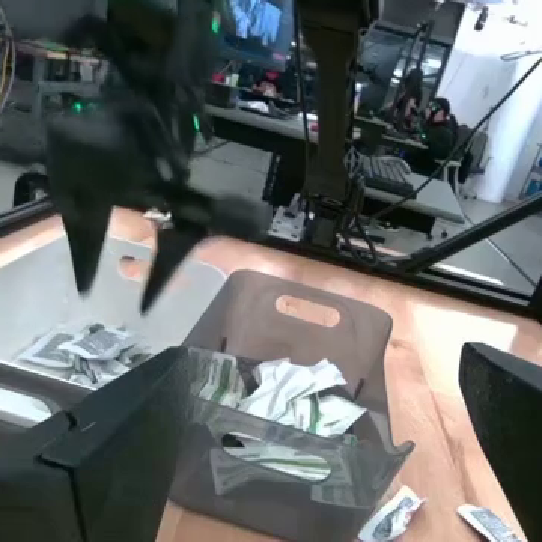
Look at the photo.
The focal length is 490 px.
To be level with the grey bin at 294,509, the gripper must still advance 0.116 m.
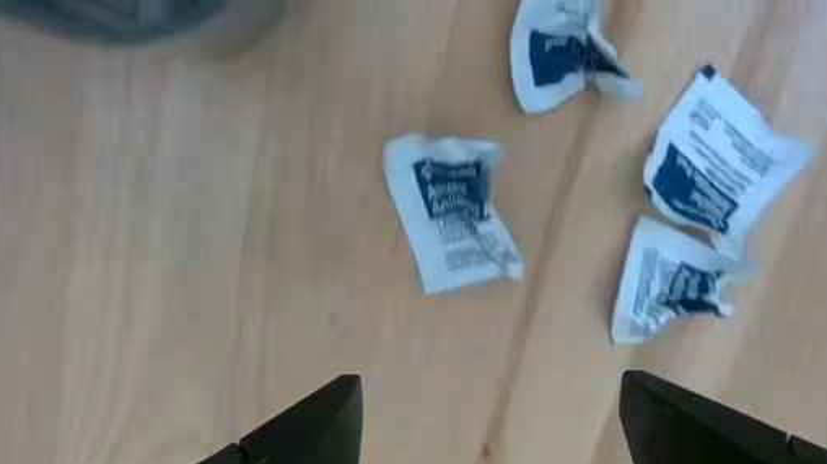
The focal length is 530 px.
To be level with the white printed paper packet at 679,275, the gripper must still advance 0.079 m.
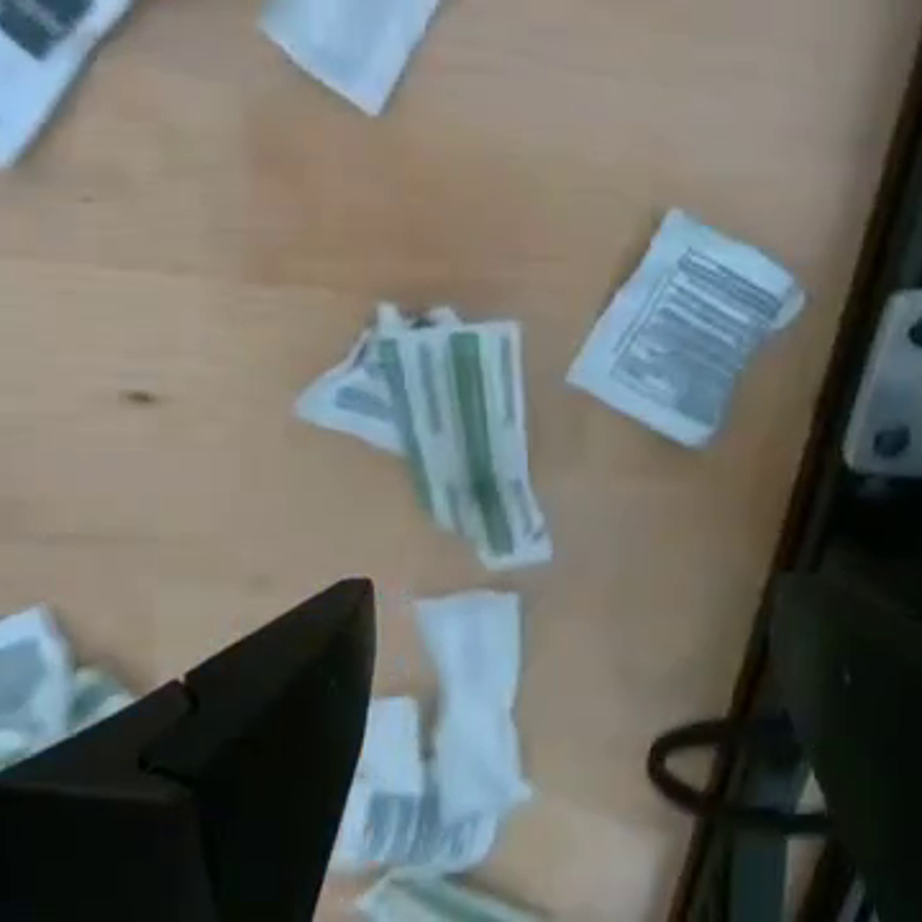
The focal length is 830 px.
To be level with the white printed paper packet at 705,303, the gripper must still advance 0.132 m.
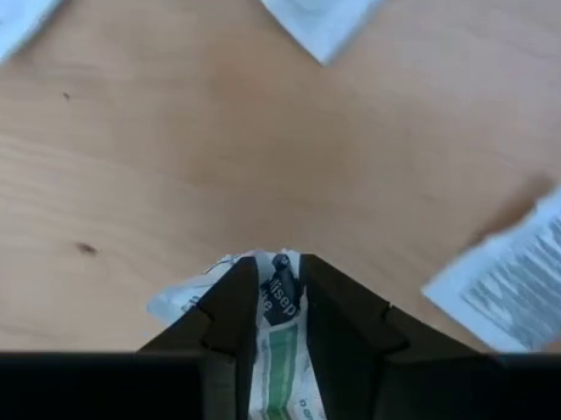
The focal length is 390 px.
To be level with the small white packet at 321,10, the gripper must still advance 0.016 m.
